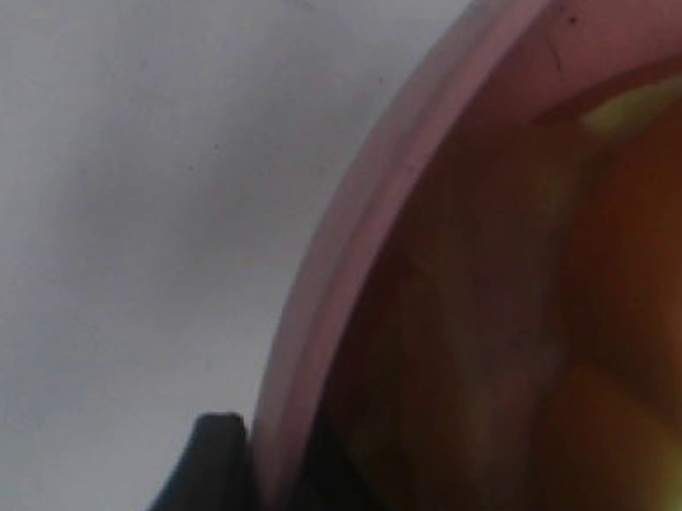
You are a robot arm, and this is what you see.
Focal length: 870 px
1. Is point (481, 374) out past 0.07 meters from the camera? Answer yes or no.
Yes
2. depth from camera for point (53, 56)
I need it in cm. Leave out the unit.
22.5
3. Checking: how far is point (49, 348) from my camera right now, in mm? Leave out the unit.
233
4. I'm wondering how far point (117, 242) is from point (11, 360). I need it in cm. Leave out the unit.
4.3
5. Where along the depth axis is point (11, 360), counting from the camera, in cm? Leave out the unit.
23.0
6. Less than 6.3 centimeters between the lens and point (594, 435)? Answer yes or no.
No
